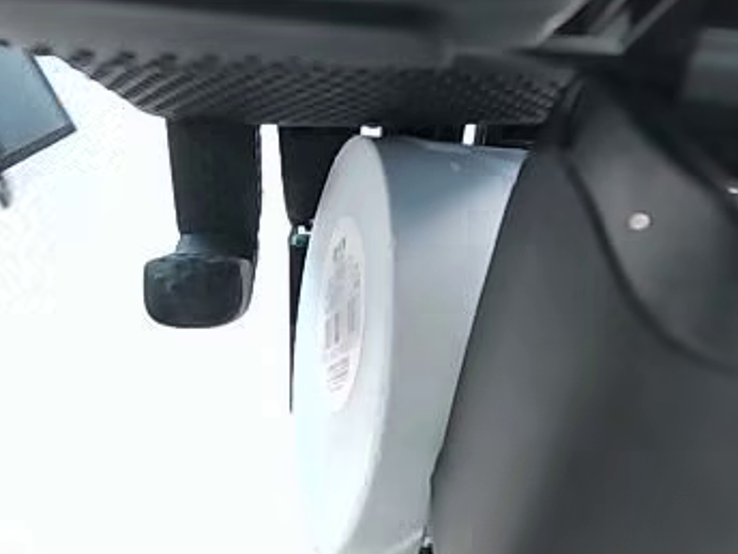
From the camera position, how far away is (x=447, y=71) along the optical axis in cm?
7.2

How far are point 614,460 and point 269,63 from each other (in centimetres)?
5.2

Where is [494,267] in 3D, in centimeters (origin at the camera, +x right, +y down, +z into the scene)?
(1.2, -0.1, 6.2)

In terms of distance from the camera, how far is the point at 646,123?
1.79 inches

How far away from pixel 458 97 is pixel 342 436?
4.8cm

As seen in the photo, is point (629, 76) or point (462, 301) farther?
point (462, 301)

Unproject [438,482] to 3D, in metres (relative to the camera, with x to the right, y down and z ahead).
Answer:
(0.008, 0.024, 0.075)

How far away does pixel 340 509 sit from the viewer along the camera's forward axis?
0.278 feet

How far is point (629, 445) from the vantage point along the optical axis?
4.7 centimetres

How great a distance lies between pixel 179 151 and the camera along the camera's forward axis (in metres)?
0.131

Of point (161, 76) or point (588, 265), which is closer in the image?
point (588, 265)

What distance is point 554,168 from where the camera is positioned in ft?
0.173

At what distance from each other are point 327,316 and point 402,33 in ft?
0.188

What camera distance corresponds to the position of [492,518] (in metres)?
0.060

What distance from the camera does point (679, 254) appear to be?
0.042 metres

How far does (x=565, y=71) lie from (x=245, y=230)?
0.086 meters

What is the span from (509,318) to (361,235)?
3.4 centimetres

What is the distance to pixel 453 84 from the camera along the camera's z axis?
7.6 centimetres

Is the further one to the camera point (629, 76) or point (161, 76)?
point (161, 76)

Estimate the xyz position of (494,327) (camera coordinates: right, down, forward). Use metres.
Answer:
(0.012, 0.005, 0.061)

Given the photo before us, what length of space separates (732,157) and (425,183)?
39mm
